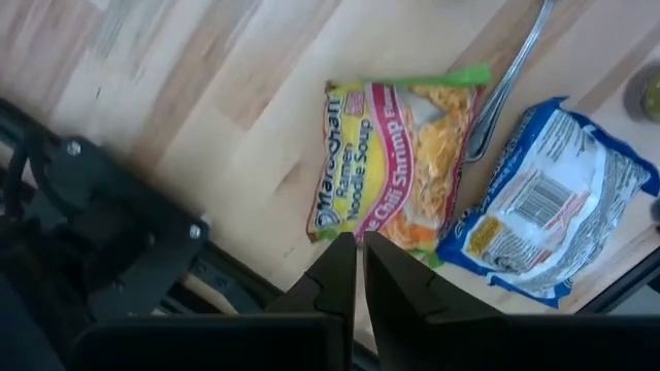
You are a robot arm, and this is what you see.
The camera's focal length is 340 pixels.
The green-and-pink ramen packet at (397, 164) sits 0.217m from the camera.
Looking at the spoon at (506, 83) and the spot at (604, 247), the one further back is the spot at (604, 247).
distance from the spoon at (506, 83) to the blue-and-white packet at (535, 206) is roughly 0.091m
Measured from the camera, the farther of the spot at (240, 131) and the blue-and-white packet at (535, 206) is the spot at (240, 131).
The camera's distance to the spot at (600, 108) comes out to 0.244m.
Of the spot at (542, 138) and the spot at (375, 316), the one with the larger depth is the spot at (542, 138).
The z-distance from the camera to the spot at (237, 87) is 0.251m.
